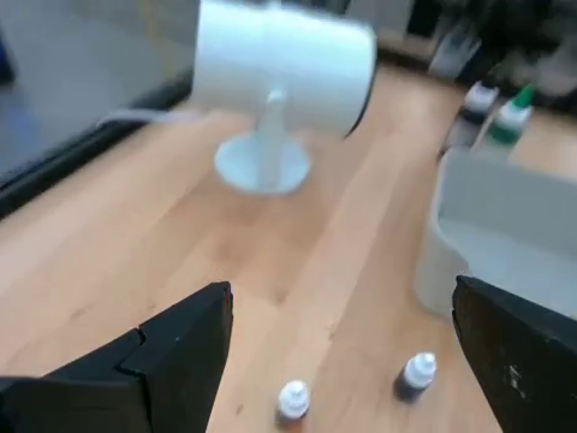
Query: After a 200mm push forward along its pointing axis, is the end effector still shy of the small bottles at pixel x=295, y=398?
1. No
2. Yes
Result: 1
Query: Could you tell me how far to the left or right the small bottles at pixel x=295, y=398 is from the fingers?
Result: left: 1.6cm
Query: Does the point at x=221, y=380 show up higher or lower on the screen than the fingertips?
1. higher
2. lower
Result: 2
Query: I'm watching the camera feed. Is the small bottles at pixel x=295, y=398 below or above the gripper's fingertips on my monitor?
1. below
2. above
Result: 1
